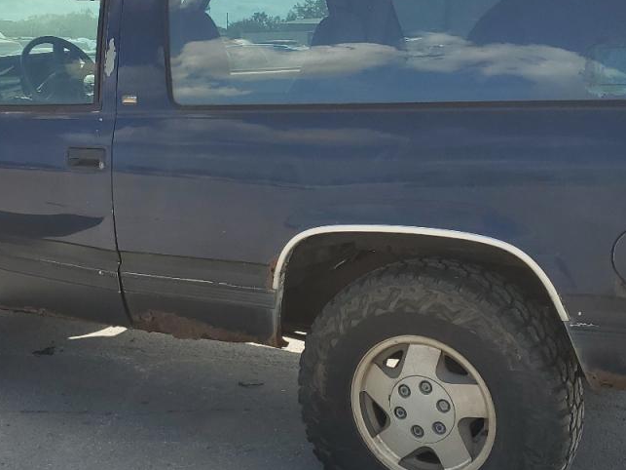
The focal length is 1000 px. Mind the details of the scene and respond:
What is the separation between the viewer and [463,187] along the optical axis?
121 inches

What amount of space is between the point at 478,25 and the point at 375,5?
369 mm

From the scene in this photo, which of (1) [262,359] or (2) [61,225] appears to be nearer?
(2) [61,225]

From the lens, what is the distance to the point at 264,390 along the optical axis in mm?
4786

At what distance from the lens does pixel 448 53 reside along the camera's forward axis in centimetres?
318

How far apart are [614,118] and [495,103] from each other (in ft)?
1.19

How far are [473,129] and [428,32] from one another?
0.38 m

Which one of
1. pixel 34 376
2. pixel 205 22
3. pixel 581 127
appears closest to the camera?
pixel 581 127

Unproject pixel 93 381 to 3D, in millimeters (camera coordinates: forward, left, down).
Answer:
(4895, 1071, 716)

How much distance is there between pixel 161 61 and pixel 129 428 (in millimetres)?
1619

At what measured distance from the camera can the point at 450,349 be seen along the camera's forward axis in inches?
125

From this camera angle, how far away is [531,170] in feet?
9.81

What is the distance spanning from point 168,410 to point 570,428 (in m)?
2.04

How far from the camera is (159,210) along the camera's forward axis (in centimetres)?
364

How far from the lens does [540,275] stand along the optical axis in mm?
3021

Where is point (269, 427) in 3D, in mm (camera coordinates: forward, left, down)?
(4339, 190, 829)

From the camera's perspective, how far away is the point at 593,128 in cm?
292

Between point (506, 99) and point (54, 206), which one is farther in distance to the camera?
point (54, 206)

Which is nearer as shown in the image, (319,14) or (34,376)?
(319,14)

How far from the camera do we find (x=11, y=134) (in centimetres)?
398

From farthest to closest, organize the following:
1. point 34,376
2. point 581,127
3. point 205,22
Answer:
1. point 34,376
2. point 205,22
3. point 581,127

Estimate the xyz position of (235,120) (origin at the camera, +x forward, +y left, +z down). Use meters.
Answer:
(3.48, 0.27, -0.40)

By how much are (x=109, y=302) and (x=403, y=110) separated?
4.77 ft
